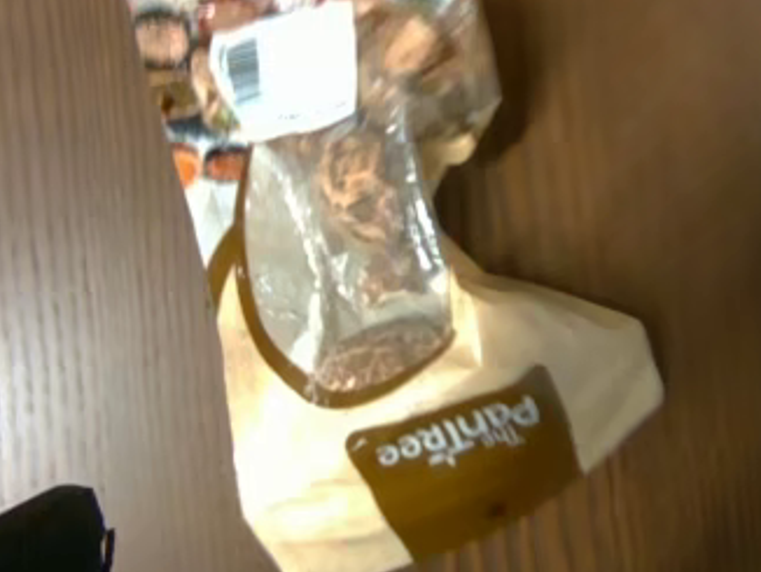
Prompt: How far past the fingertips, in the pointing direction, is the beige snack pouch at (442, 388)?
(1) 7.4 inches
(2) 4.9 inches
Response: (2)

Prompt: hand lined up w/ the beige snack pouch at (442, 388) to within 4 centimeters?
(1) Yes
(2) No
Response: (2)

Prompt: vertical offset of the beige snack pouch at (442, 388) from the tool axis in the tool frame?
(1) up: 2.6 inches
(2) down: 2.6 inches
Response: (2)

